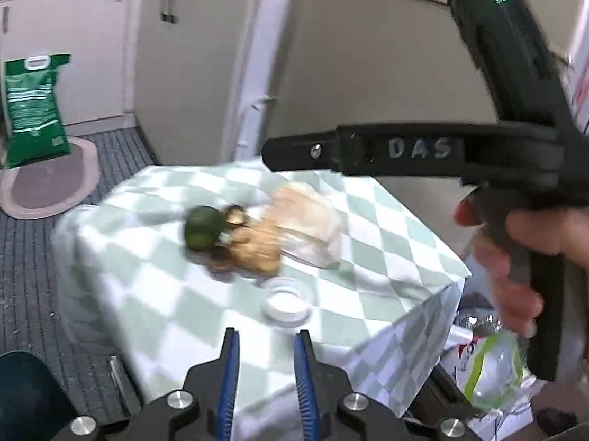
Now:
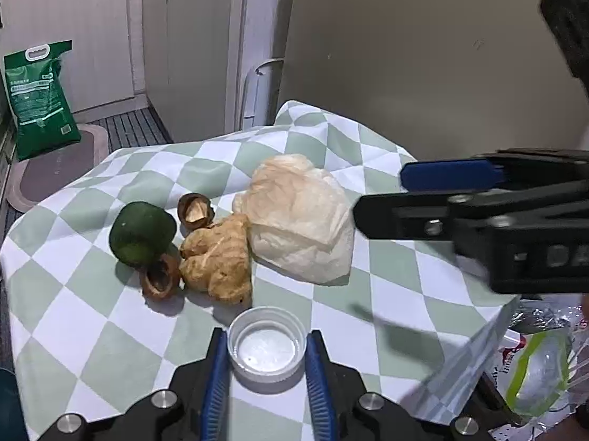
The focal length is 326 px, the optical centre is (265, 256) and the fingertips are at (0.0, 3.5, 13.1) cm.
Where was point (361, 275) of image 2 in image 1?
[347, 264]
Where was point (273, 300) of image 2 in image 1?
[291, 275]
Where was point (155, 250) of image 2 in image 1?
[213, 240]
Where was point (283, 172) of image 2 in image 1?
[295, 193]
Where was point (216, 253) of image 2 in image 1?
[259, 242]
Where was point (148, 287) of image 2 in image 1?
[210, 264]
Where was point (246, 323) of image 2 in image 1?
[275, 286]
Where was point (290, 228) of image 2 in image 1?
[302, 230]
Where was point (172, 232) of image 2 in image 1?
[224, 228]
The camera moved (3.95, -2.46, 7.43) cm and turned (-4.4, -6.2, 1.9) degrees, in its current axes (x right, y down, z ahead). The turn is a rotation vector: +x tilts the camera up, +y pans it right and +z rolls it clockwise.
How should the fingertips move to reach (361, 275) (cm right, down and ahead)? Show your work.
Match in image 1: (347, 264)
Lens distortion: small
With the camera's turn undone = (347, 264) rotated by (4.4, 6.2, -1.9) degrees = (386, 235)
Shift in y = 235 - 275 = -40 px
Pixels from centre = 235 - 256 = -21 px
Depth = (focal length * move down - pixels from centre * move ahead) / shift = (326 * (-2.46) - (-21) * 7.43) / (-40) = (-801.96 - (-156.03)) / (-40) = -645.93 / (-40) = 16.1 cm
Right of the camera ≈ 4.9 cm
Down from the camera ≈ 1.0 cm
From the fingertips = (right, down, depth) - fingertips = (4.9, 1.0, 16.1) - (0.0, 3.5, 13.1) = (4.9, -2.5, 3.0) cm
Between the fingers? no
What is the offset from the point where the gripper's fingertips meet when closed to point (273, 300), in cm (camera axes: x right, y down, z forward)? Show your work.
Match in image 1: (291, 275)
Lens distortion: small
With the camera's turn undone = (291, 275) rotated by (4.4, 6.2, -1.9) degrees = (327, 249)
Shift in x = 327 - 273 = 54 px
Pixels from centre = 327 - 265 = 62 px
Depth = (focal length * move right - pixels from centre * move ahead) / shift = (326 * 3.95 - 62 * 7.43) / 54 = (1287.7 - 460.66) / 54 = 827.04 / 54 = 15.3 cm
Right of the camera = (x - centre x) * depth / focal length = (273 - 265) * 15.3 / 326 = 0.4 cm
Down from the camera = (y - centre y) * depth / focal length = (300 - 256) * 15.3 / 326 = 2.1 cm
From the fingertips = (right, down, depth) - fingertips = (0.4, 2.1, 15.3) - (0.0, 3.5, 13.1) = (0.4, -1.4, 2.2) cm
Between the fingers? no
